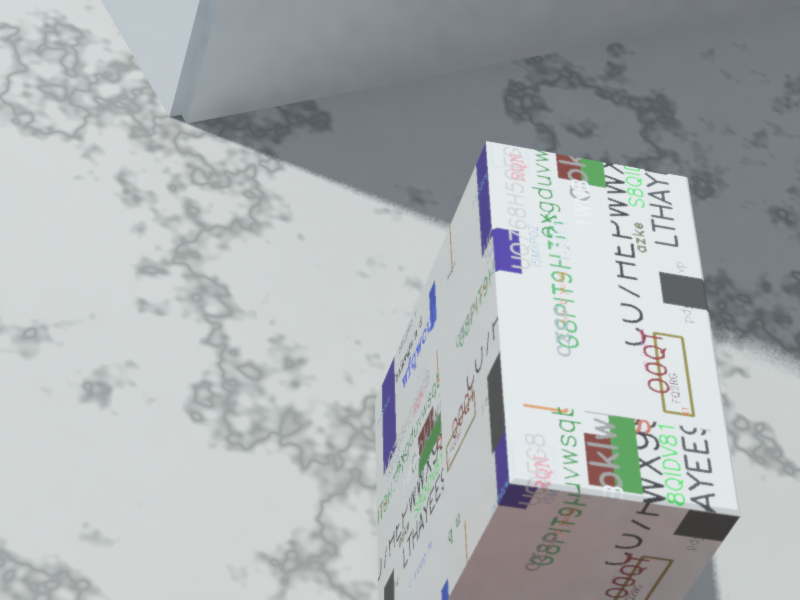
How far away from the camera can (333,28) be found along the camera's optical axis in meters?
0.56

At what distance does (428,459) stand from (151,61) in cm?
17.0

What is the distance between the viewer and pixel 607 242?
0.44 m

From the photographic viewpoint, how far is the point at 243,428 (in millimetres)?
502

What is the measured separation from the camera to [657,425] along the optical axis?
0.41 meters

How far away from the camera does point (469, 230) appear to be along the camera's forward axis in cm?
44.9

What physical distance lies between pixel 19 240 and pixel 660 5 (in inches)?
8.85

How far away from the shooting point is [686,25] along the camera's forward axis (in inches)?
25.61

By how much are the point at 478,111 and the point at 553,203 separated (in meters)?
0.16

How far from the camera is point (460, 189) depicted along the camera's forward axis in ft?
1.89

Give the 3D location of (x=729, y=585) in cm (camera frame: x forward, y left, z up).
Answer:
(51.1, -8.3, -7.2)

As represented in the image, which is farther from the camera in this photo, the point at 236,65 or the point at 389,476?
the point at 236,65

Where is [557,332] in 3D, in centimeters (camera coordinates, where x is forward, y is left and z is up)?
(41.5, -3.2, -0.7)

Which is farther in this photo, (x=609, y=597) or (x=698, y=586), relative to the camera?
(x=698, y=586)

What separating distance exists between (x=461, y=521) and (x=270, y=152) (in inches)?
7.02

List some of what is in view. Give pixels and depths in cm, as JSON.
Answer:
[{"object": "box", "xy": [556, 395], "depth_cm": 40.4}]

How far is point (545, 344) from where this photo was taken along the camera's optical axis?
1.351 feet
